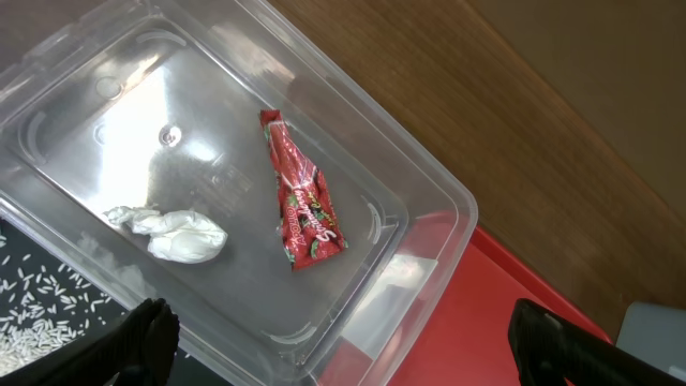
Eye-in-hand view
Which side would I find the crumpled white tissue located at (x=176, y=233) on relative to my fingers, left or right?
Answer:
left
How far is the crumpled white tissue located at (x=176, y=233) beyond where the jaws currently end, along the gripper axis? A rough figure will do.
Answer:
0.14 m along the approach axis.
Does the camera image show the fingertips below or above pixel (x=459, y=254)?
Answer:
In the camera image, the fingertips are below pixel (x=459, y=254).
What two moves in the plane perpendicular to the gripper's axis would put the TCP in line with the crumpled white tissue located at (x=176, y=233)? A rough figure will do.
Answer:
Go 0.12 m to the left and 0.06 m down.
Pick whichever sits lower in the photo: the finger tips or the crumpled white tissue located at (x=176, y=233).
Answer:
The finger tips are lower in the photo.
